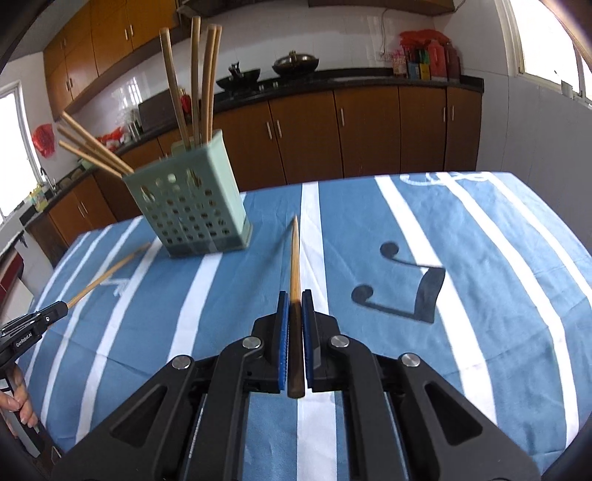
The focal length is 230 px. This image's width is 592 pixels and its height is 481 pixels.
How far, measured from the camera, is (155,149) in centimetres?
120.0

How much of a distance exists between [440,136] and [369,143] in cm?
53.6

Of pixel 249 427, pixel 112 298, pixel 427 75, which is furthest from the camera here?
pixel 427 75

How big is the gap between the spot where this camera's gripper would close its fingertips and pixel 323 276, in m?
0.10

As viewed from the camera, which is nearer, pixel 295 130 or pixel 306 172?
pixel 295 130

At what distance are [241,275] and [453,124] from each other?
65.25 inches

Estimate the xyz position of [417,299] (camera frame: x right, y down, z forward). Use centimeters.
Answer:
(11.2, 5.5, 18.6)

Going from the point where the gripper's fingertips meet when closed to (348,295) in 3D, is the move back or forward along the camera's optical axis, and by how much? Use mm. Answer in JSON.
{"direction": "forward", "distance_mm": 78}

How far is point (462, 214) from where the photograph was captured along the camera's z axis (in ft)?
0.87

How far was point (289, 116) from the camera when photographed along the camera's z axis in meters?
1.16

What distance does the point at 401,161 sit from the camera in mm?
1348

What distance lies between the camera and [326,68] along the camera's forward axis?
1387mm

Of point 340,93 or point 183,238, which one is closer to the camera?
point 183,238

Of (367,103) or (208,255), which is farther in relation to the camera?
(367,103)

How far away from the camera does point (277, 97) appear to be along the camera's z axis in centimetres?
108.5

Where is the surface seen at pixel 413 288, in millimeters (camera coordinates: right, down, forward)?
(113, 46, 197)

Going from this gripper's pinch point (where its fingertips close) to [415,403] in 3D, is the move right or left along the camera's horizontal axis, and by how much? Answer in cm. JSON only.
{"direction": "right", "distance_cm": 3.3}

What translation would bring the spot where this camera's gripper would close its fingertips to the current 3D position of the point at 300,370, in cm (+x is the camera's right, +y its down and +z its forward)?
(0.1, 2.4, -3.6)

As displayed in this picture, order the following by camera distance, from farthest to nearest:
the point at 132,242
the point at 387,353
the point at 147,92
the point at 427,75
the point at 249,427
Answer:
the point at 147,92 → the point at 427,75 → the point at 132,242 → the point at 387,353 → the point at 249,427

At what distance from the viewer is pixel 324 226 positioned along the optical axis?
292mm

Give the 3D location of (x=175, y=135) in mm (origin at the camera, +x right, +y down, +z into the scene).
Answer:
(-746, -647, 1164)

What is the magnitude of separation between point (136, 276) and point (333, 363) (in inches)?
12.98

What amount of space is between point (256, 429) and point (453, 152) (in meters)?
1.80

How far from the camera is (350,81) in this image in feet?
3.40

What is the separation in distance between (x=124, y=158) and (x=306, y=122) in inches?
50.24

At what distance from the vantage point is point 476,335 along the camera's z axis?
0.459ft

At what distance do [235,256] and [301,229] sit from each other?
0.301 feet
